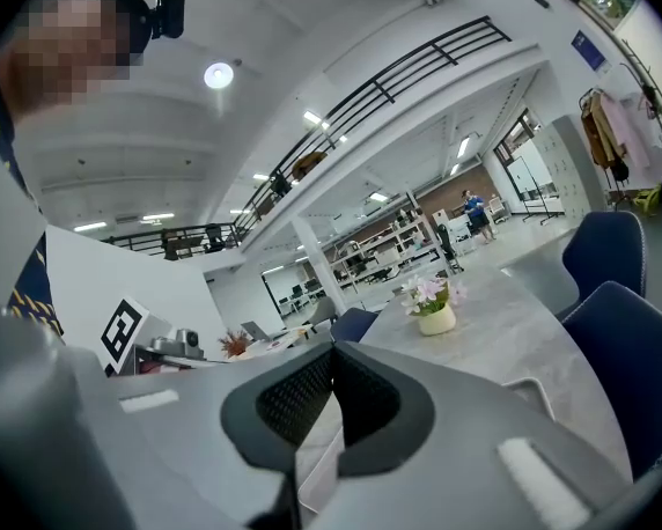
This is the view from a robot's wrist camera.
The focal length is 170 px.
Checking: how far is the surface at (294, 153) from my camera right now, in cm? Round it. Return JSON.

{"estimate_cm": 345}

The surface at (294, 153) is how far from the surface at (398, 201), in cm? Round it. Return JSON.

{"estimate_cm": 258}

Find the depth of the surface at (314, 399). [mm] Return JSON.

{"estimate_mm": 88}

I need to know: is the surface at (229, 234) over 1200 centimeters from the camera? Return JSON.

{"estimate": false}

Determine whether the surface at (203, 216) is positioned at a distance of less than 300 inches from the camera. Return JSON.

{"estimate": true}

